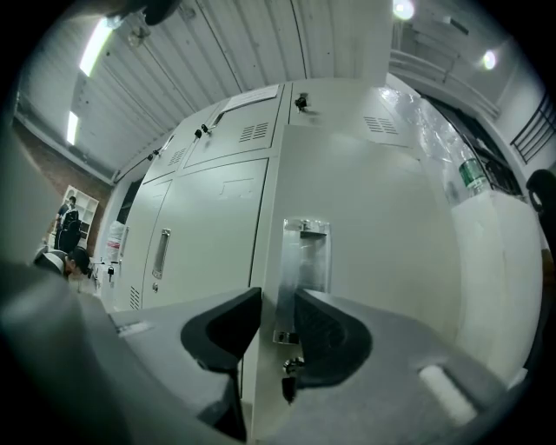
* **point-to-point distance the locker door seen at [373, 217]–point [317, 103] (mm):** 337
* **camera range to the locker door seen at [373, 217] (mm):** 150
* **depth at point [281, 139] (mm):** 246
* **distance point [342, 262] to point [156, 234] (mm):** 389
